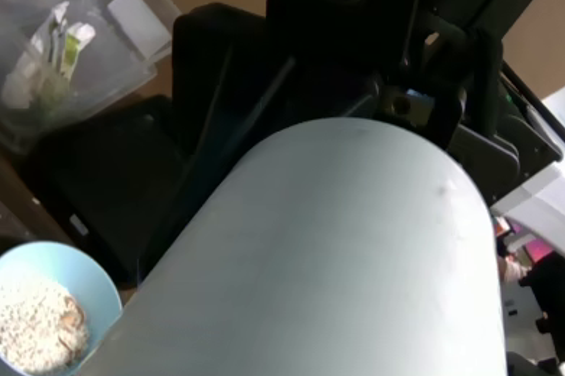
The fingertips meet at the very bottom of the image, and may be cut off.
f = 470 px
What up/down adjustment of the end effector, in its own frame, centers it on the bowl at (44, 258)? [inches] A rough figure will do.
6 in down

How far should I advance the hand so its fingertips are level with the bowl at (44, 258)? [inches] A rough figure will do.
11 in

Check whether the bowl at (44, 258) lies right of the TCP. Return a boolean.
false

